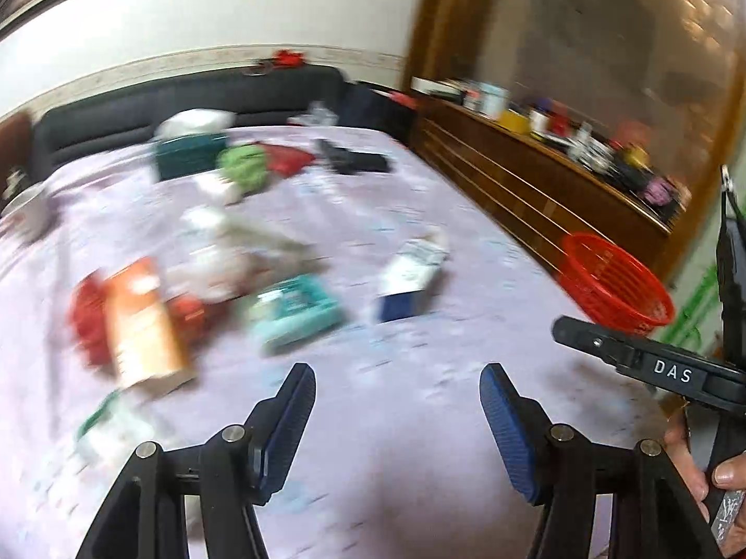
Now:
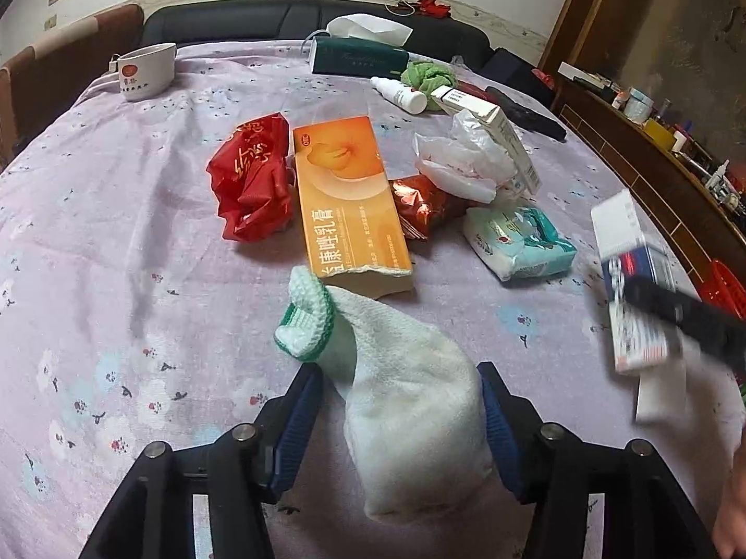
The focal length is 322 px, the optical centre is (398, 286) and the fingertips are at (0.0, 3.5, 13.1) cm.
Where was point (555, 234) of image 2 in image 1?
[320, 293]
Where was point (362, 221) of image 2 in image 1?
[144, 344]
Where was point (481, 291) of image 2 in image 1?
[247, 366]
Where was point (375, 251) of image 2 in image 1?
[154, 362]
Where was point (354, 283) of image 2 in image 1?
[152, 385]
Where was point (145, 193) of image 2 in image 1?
[42, 341]
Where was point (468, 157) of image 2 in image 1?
[208, 269]
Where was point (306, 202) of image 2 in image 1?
[115, 339]
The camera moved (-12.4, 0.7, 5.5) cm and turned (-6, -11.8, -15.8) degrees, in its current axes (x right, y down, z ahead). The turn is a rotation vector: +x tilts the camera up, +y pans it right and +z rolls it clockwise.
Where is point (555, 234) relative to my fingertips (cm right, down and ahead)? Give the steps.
Match in image 1: (320, 293)
Lens distortion: too large to triangulate
Depth by eye ~ 22.0 cm
Right of the camera ~ 11.8 cm
Down from the camera ~ -3.9 cm
Offset = (right, down, depth) - fingertips = (11.8, -3.9, 22.0) - (0.0, 3.5, 13.1) = (11.8, -7.4, 8.9) cm
If I closed now, would that point be between the fingertips? no
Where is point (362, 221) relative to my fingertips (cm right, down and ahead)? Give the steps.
Match in image 1: (144, 344)
Lens distortion: too large to triangulate
Depth by eye ~ 14.9 cm
Right of the camera = (x - centre x) * depth / focal length = (362 - 398) * 14.9 / 322 = -1.7 cm
Down from the camera = (y - centre y) * depth / focal length = (221 - 286) * 14.9 / 322 = -3.0 cm
Offset = (right, down, depth) - fingertips = (-1.7, -3.0, 14.9) - (0.0, 3.5, 13.1) = (-1.7, -6.5, 1.8) cm
If I closed now, would that point be between the fingertips? no
